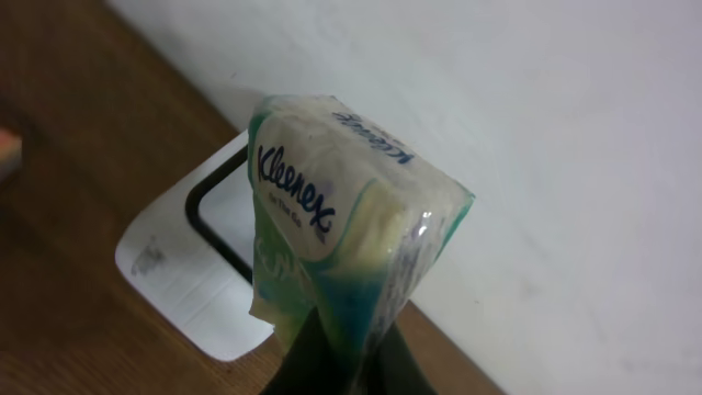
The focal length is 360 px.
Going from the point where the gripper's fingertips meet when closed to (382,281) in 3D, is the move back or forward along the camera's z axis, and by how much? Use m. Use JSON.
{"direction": "back", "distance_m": 0.025}

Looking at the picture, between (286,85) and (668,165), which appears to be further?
(286,85)

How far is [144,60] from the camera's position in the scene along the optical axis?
287 mm

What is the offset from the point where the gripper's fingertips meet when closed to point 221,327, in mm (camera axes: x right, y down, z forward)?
(-68, 35, 95)

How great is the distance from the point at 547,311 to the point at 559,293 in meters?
0.022

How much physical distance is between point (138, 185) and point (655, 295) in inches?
13.42

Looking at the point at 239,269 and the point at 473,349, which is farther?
the point at 473,349

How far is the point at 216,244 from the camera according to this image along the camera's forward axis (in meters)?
0.182

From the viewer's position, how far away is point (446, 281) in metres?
0.298

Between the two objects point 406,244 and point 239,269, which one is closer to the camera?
point 406,244

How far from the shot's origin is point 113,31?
285 mm

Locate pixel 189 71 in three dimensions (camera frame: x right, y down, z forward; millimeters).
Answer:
(-133, -105, 298)

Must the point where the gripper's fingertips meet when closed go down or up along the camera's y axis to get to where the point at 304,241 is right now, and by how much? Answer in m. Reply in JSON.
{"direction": "up", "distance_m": 0.025}

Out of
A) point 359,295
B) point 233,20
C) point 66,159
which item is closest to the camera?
point 359,295

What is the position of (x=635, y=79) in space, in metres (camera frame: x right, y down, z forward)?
(0.135, -0.055, 0.165)

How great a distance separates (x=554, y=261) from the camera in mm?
240

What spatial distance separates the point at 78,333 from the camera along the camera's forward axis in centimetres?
18.7

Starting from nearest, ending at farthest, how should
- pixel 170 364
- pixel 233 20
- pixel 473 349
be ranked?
1. pixel 170 364
2. pixel 233 20
3. pixel 473 349

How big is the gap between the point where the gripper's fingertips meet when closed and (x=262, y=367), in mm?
162

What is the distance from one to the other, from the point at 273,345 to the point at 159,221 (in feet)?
0.377

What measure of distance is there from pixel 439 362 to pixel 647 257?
174mm

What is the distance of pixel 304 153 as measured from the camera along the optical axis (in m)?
0.082

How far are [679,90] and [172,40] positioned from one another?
0.329 metres

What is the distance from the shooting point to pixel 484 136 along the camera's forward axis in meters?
0.214

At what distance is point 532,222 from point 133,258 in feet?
0.789

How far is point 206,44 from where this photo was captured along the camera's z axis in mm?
273

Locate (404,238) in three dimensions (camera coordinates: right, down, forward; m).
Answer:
(0.011, 0.008, 0.070)
